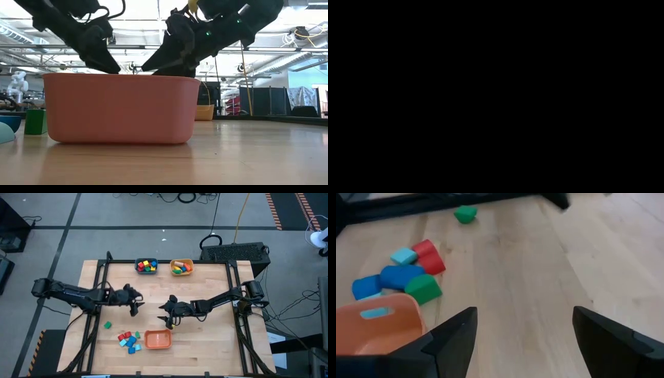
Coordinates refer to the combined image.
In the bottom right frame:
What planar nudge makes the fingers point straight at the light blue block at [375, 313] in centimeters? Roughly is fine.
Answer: Left 15 centimeters, then down 5 centimeters
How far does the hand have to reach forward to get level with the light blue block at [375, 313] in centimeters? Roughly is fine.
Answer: 8 centimeters
